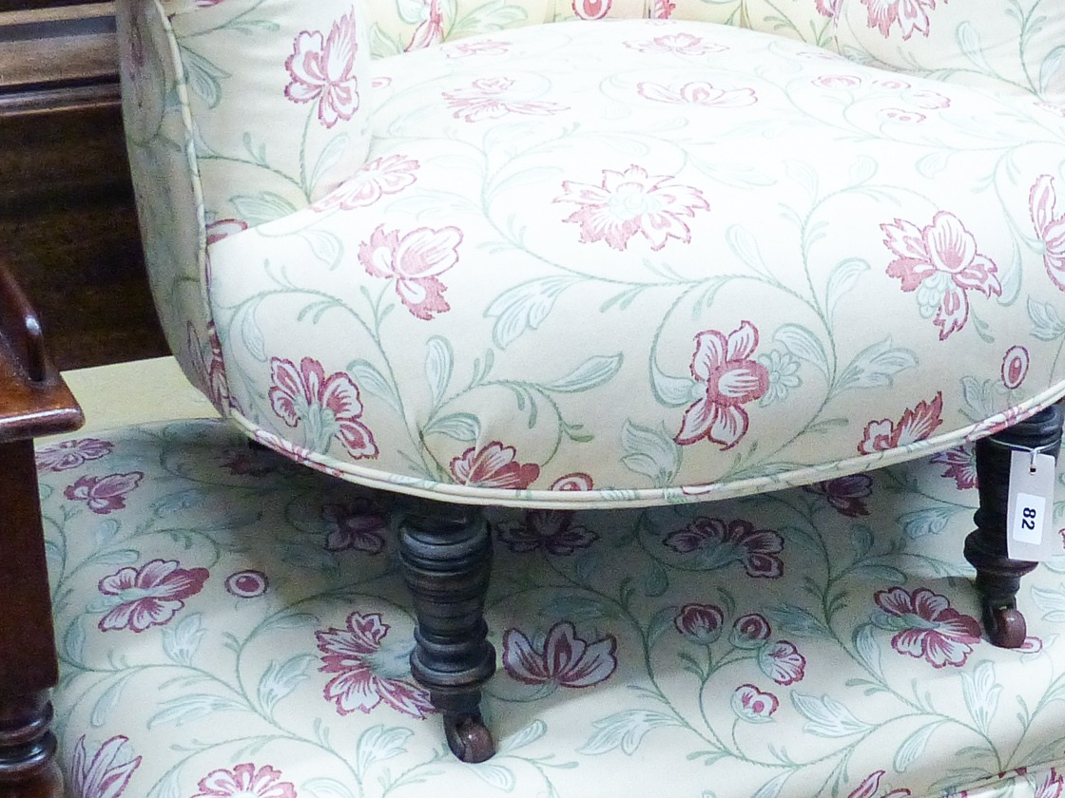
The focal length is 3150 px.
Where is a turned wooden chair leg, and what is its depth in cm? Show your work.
Position in the image: (450, 617)
Endpoints: (438, 503), (468, 763)
Size in pixels = √((468 - 438)² + (763 - 503)²) = 262 px
Physical size ≈ 16.4 cm
Distance from the camera = focal length · physical size / size in pixels = 3150 · 16.4 / 262 = 197.2 cm
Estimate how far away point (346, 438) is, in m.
1.894
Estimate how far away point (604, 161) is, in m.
1.951
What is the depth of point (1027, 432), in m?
2.096
